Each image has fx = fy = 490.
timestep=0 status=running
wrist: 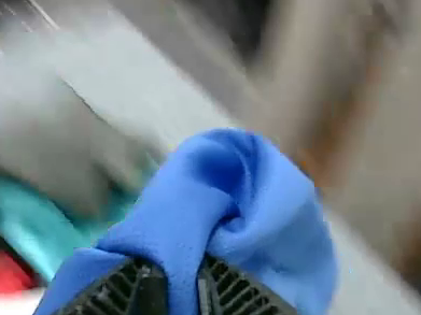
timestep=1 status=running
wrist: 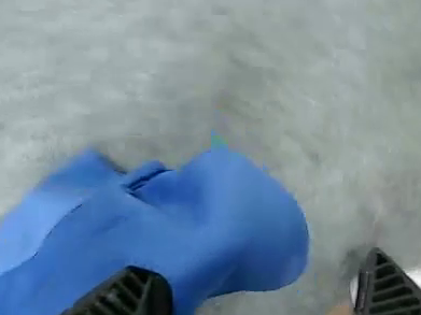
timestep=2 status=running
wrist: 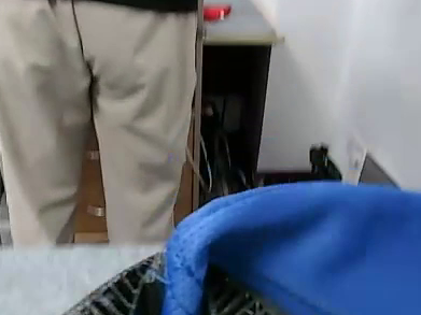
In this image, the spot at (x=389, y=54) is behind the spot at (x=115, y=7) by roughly 270 mm.
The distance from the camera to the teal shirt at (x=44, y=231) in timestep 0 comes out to 369 mm.
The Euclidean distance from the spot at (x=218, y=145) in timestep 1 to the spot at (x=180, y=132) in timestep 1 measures 30 mm.
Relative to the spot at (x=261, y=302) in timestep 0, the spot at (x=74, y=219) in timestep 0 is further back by 285 mm.
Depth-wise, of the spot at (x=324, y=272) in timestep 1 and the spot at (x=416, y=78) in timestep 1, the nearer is the spot at (x=324, y=272) in timestep 1.
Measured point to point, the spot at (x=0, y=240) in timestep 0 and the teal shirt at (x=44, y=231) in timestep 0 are 34 mm apart.
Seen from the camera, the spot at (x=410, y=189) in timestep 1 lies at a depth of 375 mm.
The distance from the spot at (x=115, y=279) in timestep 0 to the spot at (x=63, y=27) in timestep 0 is 574 mm.
